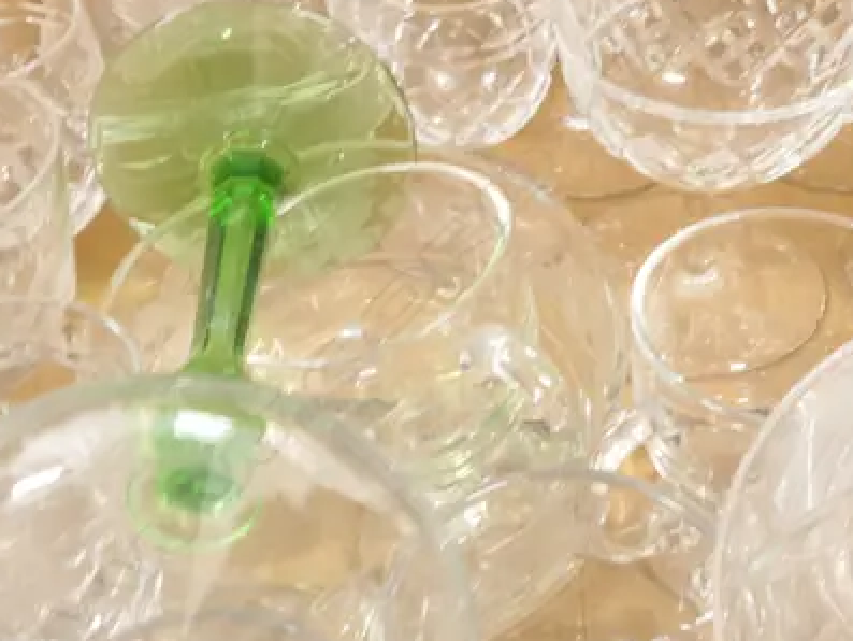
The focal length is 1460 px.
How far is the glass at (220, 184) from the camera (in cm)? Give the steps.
Edges: (384, 64), (155, 502)
Real size ≈ 8.2 cm
Apparent size = √((384 - 155)² + (502 - 64)²) = 494 px
Depth = focal length × real size / apparent size = 1460 × 8.2 / 494 = 24.2 cm
